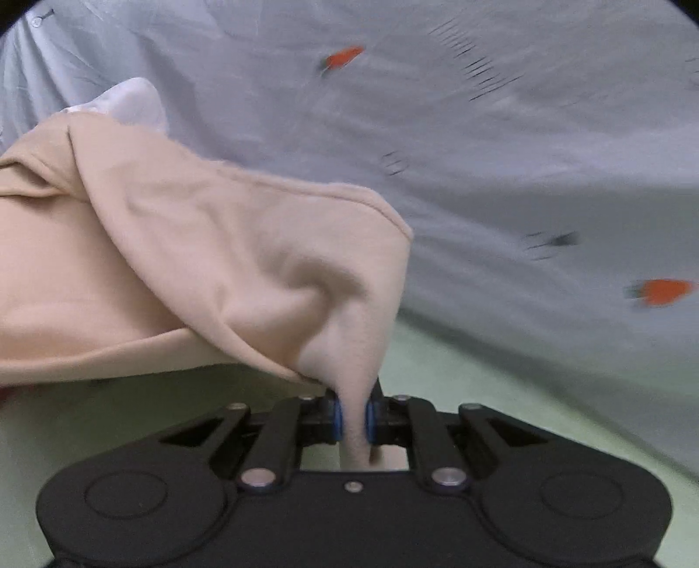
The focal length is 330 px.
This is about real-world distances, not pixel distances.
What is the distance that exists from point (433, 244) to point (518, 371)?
171 millimetres

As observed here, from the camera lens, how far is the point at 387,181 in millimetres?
359

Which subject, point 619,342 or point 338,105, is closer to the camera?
point 619,342

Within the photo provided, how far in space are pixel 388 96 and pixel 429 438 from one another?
0.373 meters

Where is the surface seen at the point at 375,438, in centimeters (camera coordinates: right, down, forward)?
(0.6, 4.1, 9.4)

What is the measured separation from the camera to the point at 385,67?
310mm

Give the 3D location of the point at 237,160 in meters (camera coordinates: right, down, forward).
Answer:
(-0.193, -0.235, 0.470)

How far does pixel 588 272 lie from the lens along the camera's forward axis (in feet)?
0.812

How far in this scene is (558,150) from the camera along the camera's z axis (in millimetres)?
235

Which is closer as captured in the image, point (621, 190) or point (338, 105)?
point (621, 190)

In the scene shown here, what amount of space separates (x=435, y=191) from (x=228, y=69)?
38.6 centimetres

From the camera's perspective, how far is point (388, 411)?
0.322 ft

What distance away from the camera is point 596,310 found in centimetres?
24.9

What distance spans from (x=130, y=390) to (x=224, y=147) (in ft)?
1.300

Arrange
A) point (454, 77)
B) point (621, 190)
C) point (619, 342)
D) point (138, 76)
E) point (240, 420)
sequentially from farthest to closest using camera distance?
point (138, 76) → point (454, 77) → point (619, 342) → point (621, 190) → point (240, 420)

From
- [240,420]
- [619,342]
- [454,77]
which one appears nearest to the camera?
[240,420]

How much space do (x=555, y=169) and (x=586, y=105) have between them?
7.6 centimetres

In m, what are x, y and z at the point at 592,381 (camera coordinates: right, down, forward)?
(0.244, 0.079, 0.269)

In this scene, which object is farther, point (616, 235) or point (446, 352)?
point (446, 352)

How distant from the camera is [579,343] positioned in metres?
0.267

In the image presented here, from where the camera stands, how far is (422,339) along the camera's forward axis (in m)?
0.394

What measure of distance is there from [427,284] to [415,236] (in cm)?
5.5

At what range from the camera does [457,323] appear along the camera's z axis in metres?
0.354
